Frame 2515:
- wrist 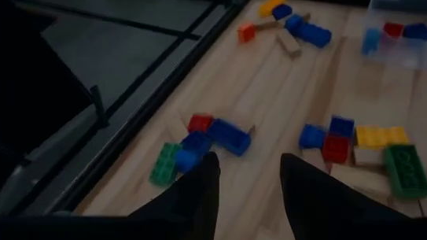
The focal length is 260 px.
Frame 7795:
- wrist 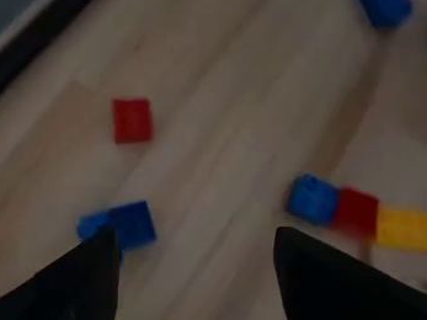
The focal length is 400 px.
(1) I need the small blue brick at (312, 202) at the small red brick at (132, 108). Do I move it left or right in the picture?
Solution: left
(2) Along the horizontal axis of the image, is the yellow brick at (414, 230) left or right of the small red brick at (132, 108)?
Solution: right
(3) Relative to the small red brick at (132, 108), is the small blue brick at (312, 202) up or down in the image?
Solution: down
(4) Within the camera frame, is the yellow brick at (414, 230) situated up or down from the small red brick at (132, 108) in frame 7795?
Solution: down
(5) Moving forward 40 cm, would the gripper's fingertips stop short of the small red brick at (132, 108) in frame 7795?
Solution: no
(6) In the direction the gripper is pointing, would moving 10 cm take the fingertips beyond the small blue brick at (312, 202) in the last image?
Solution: no
